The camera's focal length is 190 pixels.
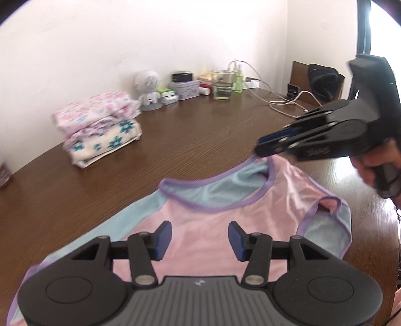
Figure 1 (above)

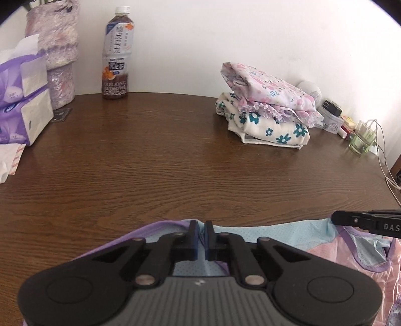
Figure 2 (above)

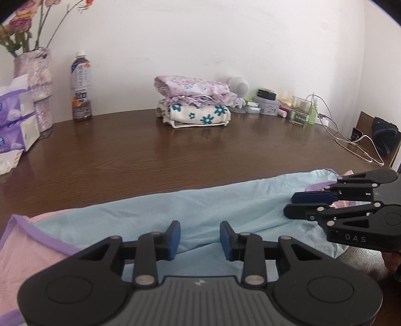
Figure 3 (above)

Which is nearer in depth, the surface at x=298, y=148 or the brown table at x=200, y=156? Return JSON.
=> {"estimate": "brown table at x=200, y=156"}
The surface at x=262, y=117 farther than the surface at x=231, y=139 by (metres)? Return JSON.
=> {"estimate_m": 0.245}
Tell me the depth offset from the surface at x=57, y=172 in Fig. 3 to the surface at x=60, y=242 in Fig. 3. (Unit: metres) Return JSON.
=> {"estimate_m": -0.097}
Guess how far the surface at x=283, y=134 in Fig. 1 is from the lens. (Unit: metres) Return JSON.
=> {"estimate_m": 0.212}
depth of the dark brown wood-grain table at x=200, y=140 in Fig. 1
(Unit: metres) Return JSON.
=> {"estimate_m": 0.395}
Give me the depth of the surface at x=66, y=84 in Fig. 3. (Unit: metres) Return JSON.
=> {"estimate_m": 0.396}
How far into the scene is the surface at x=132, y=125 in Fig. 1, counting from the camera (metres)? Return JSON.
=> {"estimate_m": 0.375}
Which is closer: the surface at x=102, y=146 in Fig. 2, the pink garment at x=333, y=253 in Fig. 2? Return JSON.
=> {"estimate": "pink garment at x=333, y=253 in Fig. 2"}
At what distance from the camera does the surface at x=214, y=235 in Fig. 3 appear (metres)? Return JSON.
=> {"estimate_m": 0.167}
